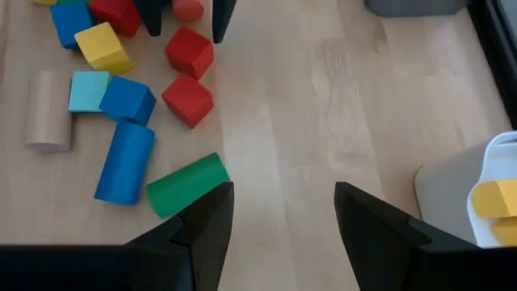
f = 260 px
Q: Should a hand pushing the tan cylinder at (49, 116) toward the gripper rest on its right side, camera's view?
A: no
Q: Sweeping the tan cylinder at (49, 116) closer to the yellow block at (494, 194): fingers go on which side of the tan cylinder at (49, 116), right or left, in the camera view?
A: left
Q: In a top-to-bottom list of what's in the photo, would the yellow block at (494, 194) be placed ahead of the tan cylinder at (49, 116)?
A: no
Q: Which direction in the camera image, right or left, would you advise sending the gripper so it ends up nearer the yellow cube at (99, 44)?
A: left
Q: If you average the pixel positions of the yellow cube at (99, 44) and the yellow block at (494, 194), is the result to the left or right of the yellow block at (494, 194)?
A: left
